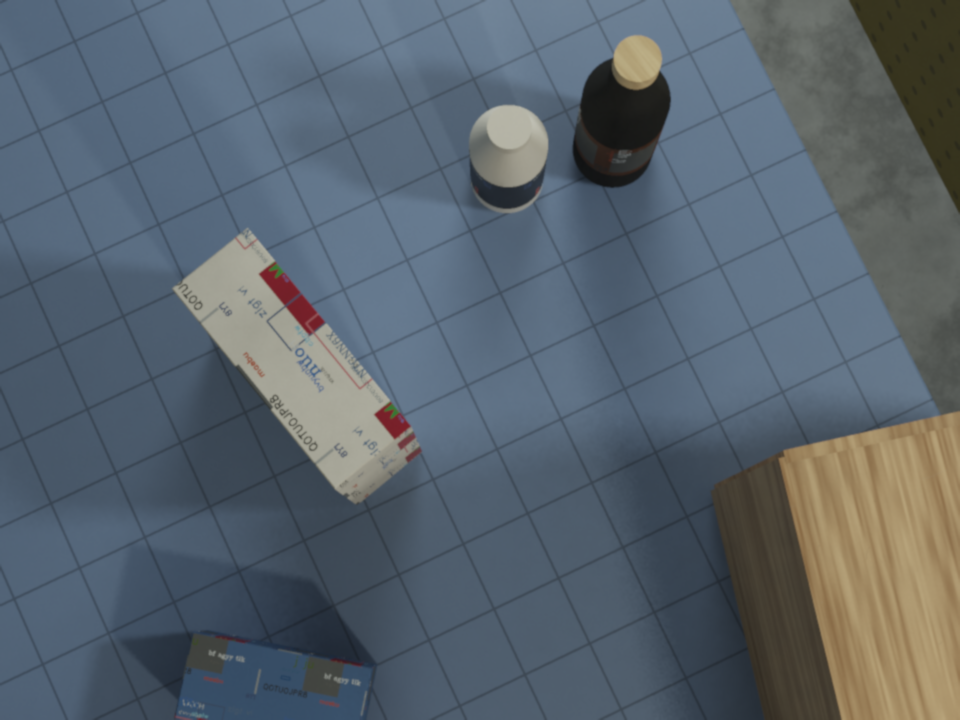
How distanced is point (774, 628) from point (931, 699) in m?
0.179

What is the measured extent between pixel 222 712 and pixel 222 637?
0.166 feet

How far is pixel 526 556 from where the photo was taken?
1334 mm

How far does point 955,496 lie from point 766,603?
0.658 feet

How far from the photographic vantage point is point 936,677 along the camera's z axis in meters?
1.012

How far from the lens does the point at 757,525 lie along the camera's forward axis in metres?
1.156

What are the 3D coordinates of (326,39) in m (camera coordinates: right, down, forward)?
(-0.116, -0.242, 1.385)

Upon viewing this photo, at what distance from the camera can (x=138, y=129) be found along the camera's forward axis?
137.6cm

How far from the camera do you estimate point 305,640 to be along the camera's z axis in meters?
1.327

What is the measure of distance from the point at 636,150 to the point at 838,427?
26.3 cm

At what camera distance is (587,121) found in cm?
123.9

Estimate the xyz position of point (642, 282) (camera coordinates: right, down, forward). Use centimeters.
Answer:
(12.0, -5.7, 136.0)

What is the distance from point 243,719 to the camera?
4.106 feet

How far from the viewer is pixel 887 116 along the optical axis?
2095 millimetres

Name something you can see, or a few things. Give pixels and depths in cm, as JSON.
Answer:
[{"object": "box", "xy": [270, 682], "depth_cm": 125.5}]

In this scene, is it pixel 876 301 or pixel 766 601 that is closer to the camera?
pixel 766 601

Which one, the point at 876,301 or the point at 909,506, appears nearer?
the point at 909,506

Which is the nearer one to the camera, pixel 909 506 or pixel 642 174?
pixel 909 506
